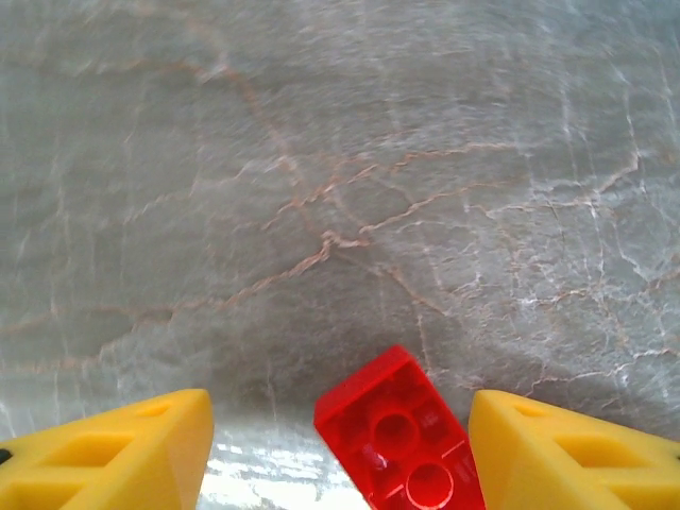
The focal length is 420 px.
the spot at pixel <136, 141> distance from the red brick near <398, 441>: 12.0 centimetres
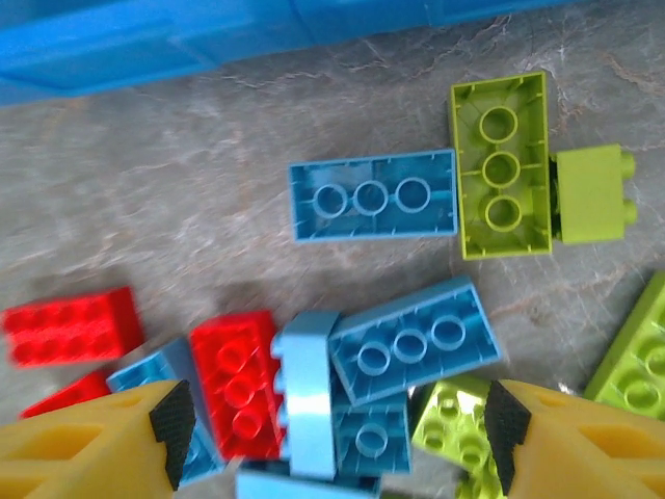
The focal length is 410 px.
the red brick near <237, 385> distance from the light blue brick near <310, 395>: 4.0 centimetres
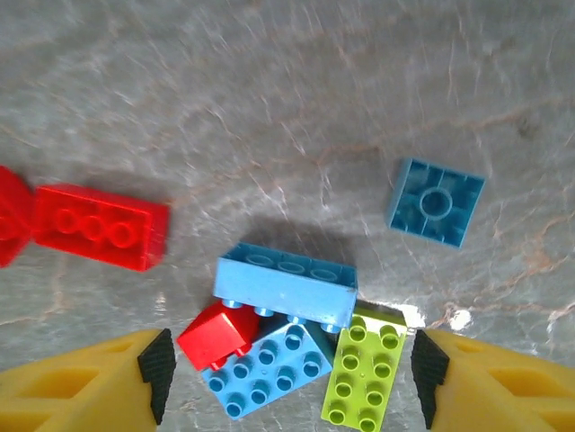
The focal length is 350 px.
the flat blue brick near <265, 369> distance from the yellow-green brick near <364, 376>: 5.1 centimetres
